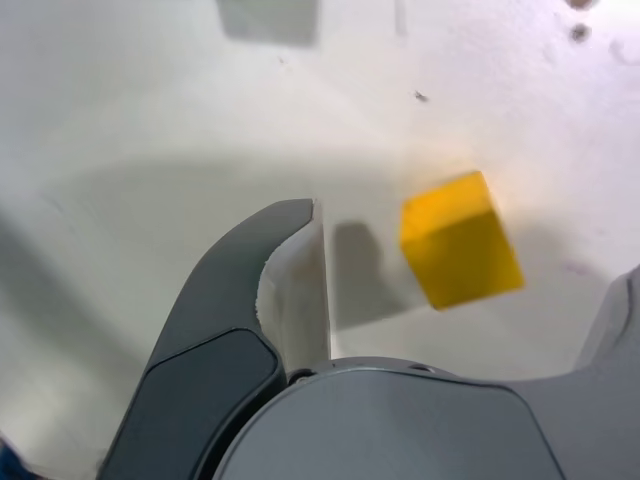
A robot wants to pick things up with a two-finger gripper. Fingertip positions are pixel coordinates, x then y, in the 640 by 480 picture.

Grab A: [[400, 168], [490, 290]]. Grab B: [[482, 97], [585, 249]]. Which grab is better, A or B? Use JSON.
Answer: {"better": "A", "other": "misses"}

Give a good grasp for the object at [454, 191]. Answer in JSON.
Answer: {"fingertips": [[396, 252], [527, 204]]}

